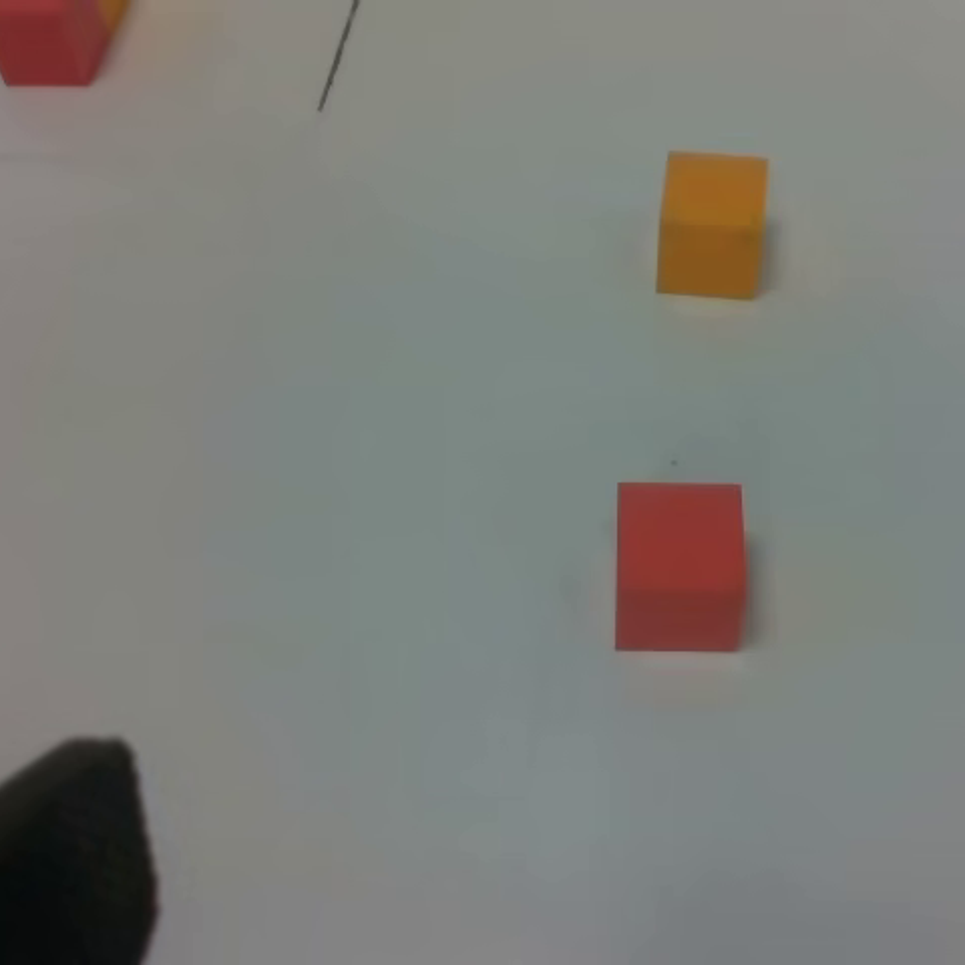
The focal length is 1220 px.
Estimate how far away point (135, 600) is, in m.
0.406
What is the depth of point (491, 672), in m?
0.394
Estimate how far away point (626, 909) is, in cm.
34.8
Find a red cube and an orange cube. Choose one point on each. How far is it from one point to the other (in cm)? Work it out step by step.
Red cube: pixel (680, 565), depth ≈ 37.2 cm
Orange cube: pixel (710, 224), depth ≈ 47.5 cm
Offset in the image plane ≈ 12.7 cm
Depth offset = 47.5 - 37.2 = 10.3 cm
Total distance = √(offset in the image plane² + depth offset²) = √(12.7² + 10.3²) = 16.4 cm
